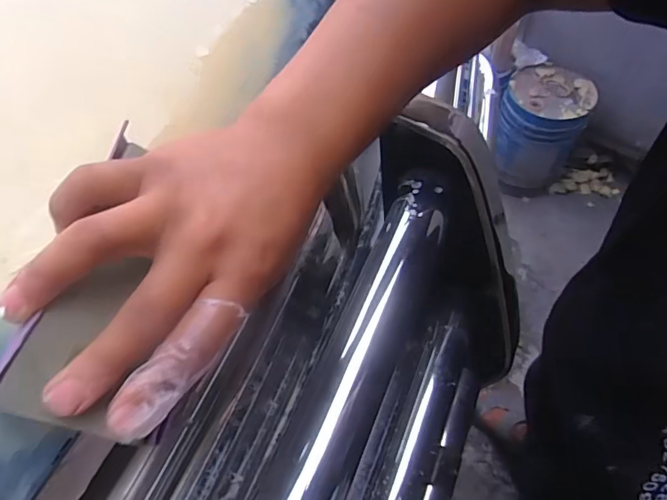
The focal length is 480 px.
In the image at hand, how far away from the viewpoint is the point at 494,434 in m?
1.20

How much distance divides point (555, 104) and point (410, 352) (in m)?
1.27

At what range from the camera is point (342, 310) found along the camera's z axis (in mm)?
556

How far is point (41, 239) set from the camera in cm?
23.0

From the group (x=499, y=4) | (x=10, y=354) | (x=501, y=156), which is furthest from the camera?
(x=501, y=156)

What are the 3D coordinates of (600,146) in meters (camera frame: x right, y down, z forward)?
(0.937, -0.363, 1.685)

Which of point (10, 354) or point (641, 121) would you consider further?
point (641, 121)

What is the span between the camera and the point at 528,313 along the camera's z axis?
1.40 metres

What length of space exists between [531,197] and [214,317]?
5.426 feet

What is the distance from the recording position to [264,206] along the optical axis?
220 mm

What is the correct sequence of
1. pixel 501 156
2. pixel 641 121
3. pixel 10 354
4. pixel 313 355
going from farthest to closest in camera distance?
pixel 641 121 > pixel 501 156 > pixel 313 355 > pixel 10 354

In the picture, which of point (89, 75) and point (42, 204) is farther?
point (89, 75)

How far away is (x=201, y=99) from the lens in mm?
300

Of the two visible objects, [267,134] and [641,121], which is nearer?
[267,134]

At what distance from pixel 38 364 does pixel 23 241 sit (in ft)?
0.21

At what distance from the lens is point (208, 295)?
0.20m

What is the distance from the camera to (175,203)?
206 mm

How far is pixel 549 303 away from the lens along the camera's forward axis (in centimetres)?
141.8

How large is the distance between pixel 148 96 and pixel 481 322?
0.53m

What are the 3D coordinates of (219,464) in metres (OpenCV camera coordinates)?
(-0.087, 0.164, 0.367)

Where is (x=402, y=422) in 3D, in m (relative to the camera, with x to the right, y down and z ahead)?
(0.064, 0.160, 0.443)

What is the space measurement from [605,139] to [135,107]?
177.7 centimetres

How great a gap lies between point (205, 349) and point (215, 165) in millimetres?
83
